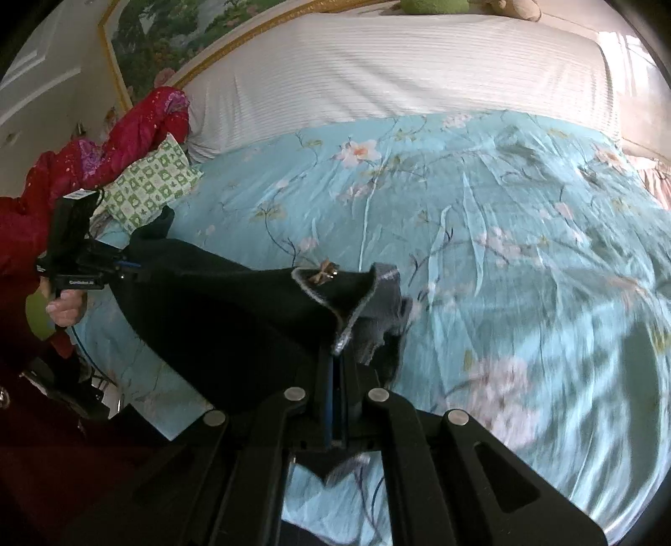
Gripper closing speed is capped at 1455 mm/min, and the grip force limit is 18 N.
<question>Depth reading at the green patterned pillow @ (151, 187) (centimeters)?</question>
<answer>66.4</answer>
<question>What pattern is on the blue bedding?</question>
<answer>It has a floral pattern with pinkish flowers and thin branches.</answer>
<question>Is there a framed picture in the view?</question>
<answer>Yes, at the top left.</answer>
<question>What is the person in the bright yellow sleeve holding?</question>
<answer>The sleeve is red, not yellow; they're holding a black device.</answer>
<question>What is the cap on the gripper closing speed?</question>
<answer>The gripper closing speed is capped at 1455 mm/min.</answer>
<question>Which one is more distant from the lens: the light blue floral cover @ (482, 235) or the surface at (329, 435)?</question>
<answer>light blue floral cover @ (482, 235)</answer>
